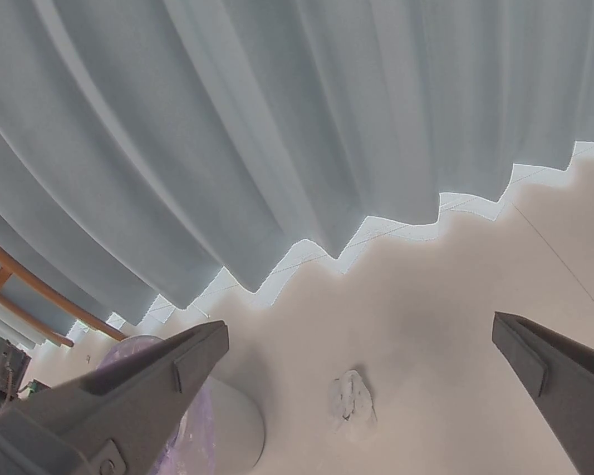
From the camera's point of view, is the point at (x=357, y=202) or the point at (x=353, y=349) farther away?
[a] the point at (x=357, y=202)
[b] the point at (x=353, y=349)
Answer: a
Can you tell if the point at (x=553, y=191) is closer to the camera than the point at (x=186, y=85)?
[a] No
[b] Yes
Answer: a
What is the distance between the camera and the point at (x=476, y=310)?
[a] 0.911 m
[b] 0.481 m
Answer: b
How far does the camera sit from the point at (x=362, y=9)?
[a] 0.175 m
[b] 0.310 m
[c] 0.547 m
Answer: b
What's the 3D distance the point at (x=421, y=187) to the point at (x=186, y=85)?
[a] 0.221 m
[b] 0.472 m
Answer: b
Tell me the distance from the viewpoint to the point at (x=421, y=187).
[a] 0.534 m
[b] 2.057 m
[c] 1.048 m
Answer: a
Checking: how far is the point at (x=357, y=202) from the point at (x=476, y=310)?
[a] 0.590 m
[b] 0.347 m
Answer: b
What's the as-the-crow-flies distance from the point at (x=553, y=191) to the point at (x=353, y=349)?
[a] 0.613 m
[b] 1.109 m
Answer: a
